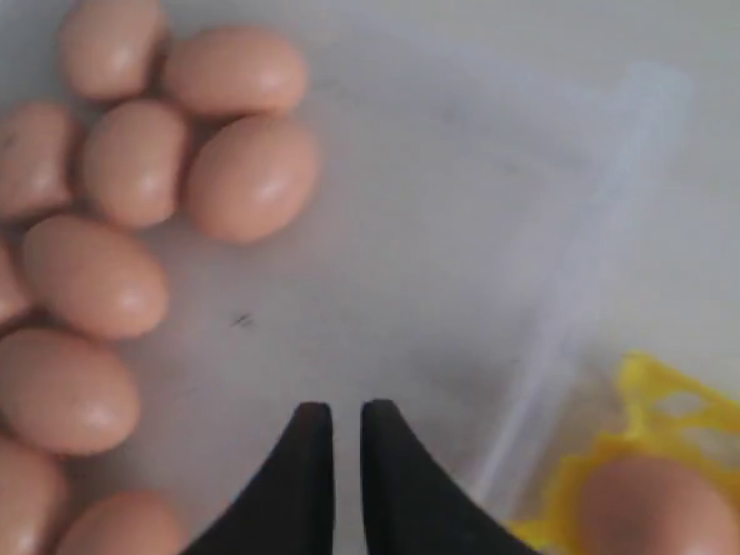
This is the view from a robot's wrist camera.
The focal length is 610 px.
How far is the tray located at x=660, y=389 laterally from where the fingertips are?
Answer:
right 0.111 m
how far to strafe and how far to raise or lower to aim at the eggs
Answer:
left 0.031 m, up 0.030 m
Is the gripper going to be short of the tray even after moving 0.2 m in the direction it points?
Answer:
no
How much more must the gripper move forward for its fingers to be level with the eggs?
Answer:
approx. 0.115 m
